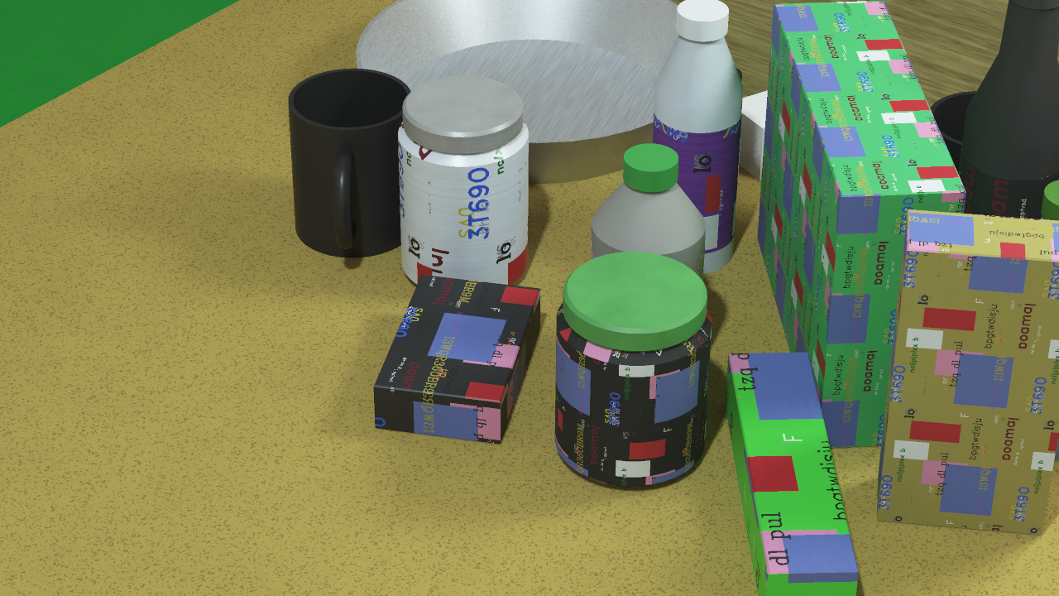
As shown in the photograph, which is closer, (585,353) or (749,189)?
(585,353)

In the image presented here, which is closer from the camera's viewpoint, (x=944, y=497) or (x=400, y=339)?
(x=944, y=497)

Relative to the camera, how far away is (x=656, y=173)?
1314mm

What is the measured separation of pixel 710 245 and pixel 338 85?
25.2 cm

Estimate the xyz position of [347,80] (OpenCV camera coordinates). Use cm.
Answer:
(-11.3, -13.5, 151.0)

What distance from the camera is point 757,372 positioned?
4.386ft

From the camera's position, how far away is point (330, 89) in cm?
151.0

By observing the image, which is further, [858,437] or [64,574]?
[858,437]

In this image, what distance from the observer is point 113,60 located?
9.839ft

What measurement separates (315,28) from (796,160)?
495 millimetres

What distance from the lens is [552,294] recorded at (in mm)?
1466

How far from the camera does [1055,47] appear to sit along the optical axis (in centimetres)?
133.3

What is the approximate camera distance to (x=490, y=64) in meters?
1.694

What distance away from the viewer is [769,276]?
58.23 inches

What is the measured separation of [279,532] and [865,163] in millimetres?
365

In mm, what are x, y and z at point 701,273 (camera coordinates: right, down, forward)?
(96, -14, 1355)

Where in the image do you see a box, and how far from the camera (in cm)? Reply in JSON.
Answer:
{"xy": [788, 478], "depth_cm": 126.0}

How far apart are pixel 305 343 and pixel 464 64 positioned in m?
0.341
